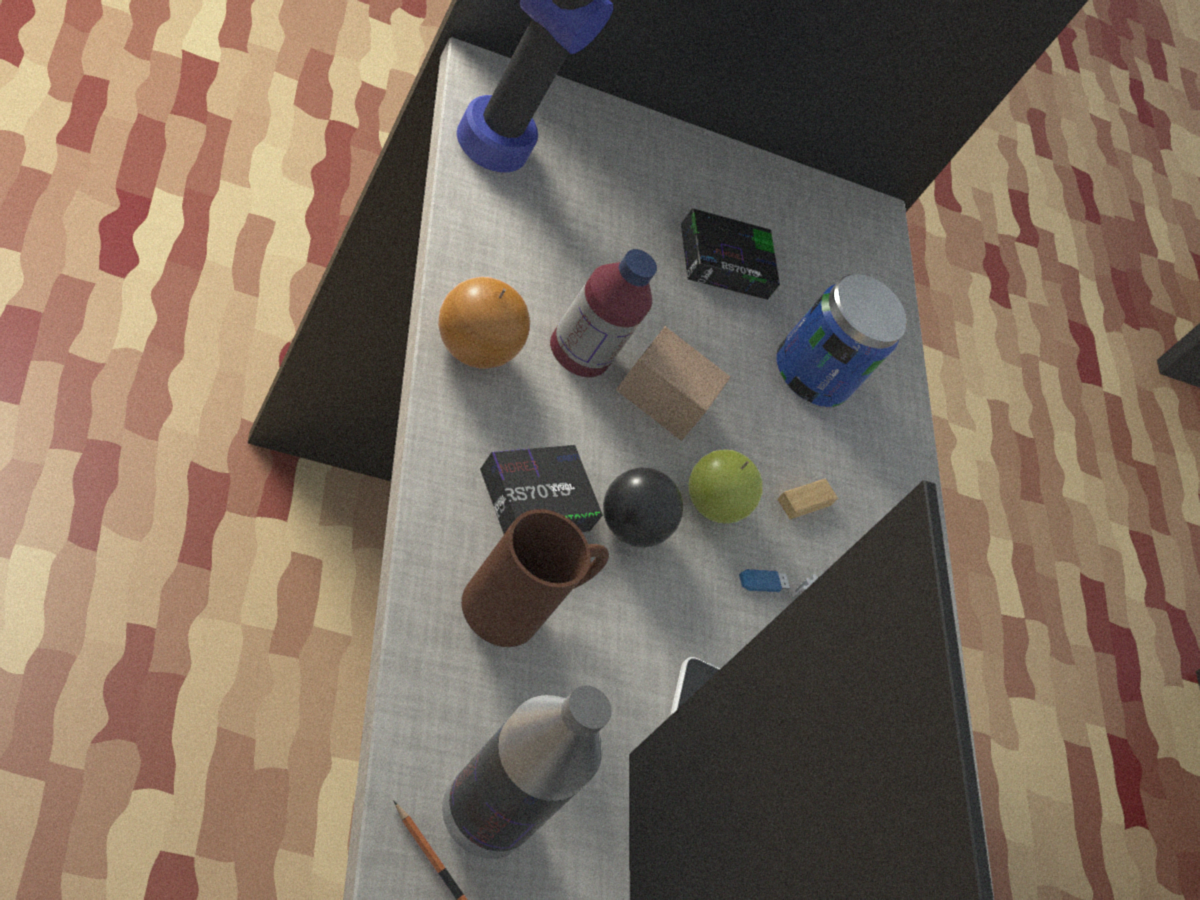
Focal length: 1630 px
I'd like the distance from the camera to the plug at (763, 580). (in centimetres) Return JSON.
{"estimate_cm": 140}
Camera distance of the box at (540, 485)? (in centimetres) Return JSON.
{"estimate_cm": 133}
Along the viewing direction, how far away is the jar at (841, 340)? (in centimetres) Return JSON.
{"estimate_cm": 149}
